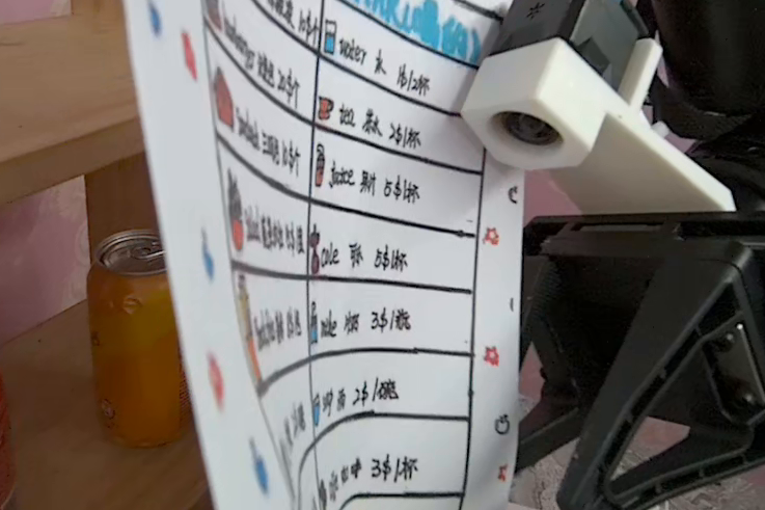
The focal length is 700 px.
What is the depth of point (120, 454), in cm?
42.8
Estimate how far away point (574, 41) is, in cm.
18.7
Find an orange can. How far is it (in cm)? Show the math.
Location: (130, 312)
Opposite edges: (114, 235), (150, 446)
Span in the image = sqrt((150 - 114)**2 + (446 - 235)**2) = 214 px
Real span ~ 12.2 cm
Distance = focal length * real span / span in the image = 700 * 12.2 / 214 = 39.9 cm
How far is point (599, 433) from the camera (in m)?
0.20
